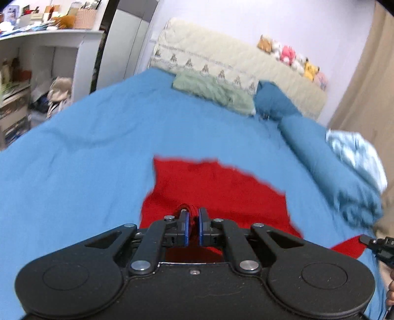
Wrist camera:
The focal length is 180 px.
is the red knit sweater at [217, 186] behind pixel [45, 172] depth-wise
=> Yes.
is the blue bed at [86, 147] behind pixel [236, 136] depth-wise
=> No.
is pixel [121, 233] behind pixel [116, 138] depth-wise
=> No.
